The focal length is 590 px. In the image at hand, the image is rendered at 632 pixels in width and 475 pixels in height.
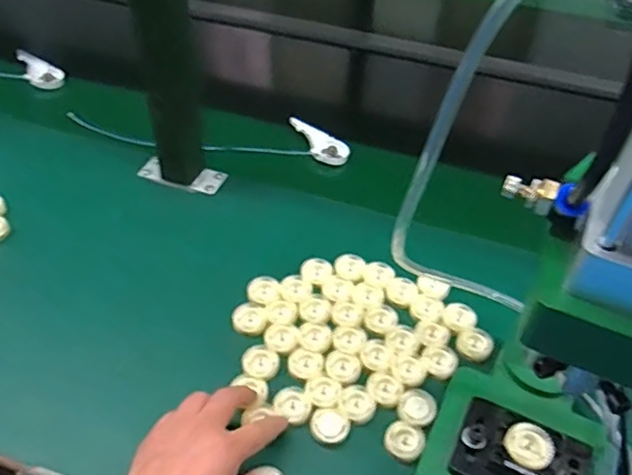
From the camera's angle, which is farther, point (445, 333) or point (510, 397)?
point (445, 333)

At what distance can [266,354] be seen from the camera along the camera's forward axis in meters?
0.536

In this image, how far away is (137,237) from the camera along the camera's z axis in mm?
687

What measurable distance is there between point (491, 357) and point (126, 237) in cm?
42.0

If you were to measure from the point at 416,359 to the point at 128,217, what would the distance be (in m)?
0.368

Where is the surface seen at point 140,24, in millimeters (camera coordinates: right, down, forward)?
(-183, -222, 615)

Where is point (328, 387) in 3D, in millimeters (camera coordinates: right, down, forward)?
(11, 131, 516)

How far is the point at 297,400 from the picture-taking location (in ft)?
1.665

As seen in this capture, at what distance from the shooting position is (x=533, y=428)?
0.428 m

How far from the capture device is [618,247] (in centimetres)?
25.3

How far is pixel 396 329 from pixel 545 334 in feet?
0.972

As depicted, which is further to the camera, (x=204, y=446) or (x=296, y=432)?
(x=296, y=432)

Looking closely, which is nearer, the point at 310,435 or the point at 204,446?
the point at 204,446

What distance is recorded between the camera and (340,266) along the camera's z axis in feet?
2.022

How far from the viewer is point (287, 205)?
74.3 centimetres

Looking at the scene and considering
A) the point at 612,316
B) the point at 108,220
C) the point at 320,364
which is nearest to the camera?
the point at 612,316

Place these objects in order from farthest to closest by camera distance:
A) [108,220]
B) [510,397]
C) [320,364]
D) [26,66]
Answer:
[26,66] > [108,220] > [320,364] > [510,397]

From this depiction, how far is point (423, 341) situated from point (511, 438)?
5.53 inches

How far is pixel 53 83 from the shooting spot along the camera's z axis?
2.936 ft

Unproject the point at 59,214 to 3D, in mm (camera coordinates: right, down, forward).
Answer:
(-288, -26, 662)

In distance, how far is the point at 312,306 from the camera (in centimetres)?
58.0

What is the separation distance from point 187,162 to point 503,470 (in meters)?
0.489

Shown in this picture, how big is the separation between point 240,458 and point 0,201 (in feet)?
1.419
